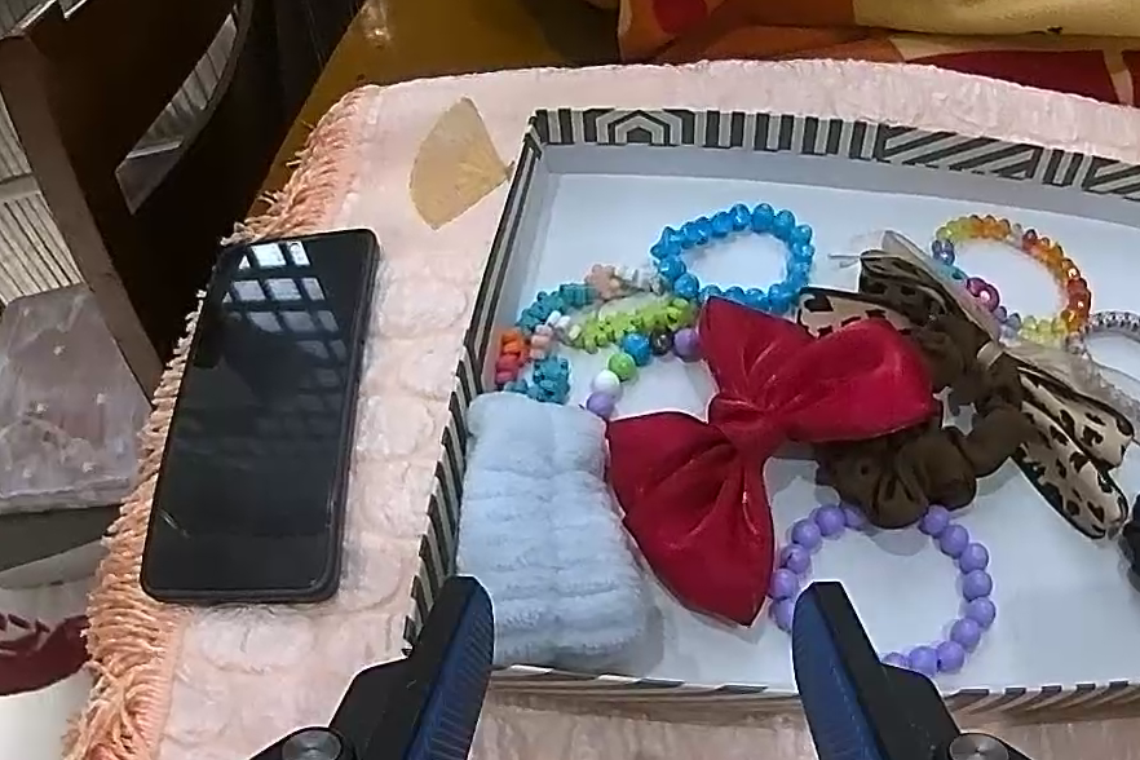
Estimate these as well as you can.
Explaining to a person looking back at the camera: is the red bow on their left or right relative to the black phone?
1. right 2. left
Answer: 2
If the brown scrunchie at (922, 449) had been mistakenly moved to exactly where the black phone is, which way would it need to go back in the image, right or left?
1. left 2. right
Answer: 2
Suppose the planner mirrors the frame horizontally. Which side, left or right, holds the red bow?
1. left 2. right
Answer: 1
